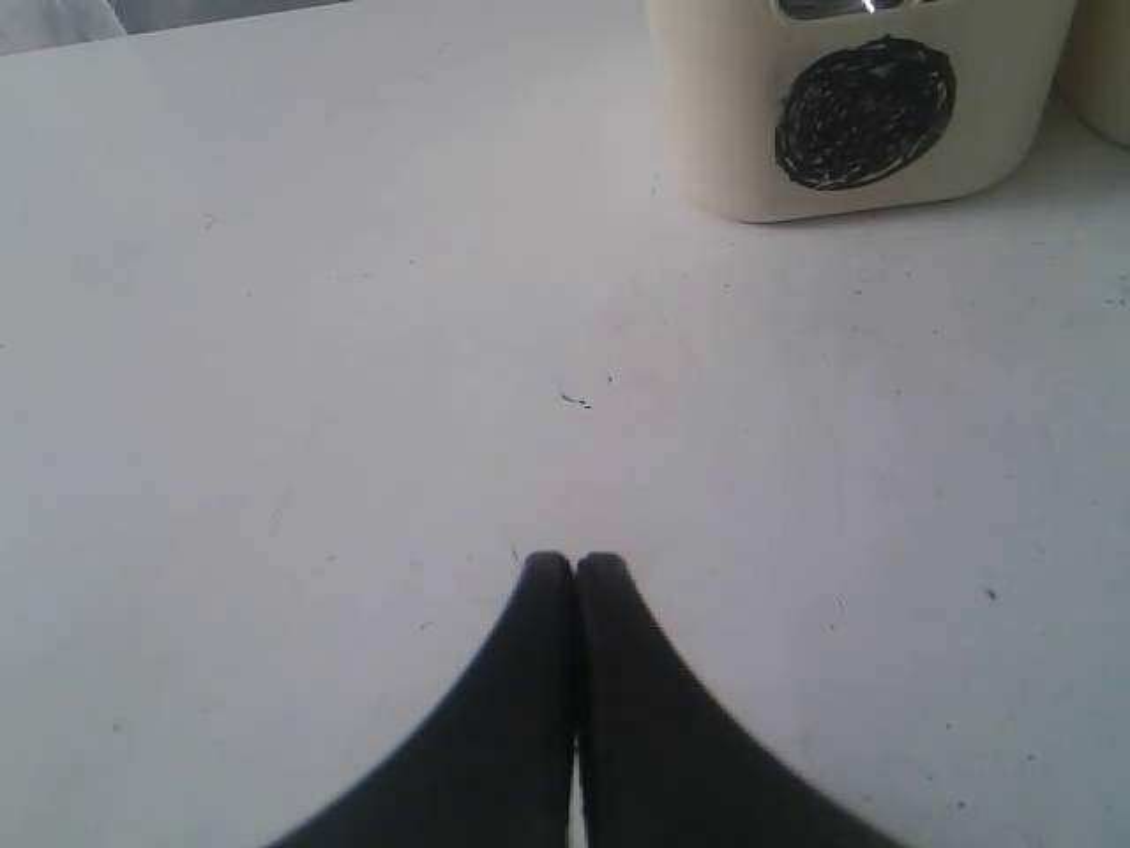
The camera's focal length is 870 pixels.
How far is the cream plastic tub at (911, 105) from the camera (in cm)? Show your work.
Actual size ≈ 14.4 cm
Opposite edges: (666, 110), (1040, 110)
Size in pixels = 1040 − 666 = 374 px
Depth = focal length × actual size ÷ size in pixels = 870 × 14.4 ÷ 374 = 33.5 cm
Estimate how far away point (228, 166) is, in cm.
49.4
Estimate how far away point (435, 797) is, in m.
0.065
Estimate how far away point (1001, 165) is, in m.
0.353
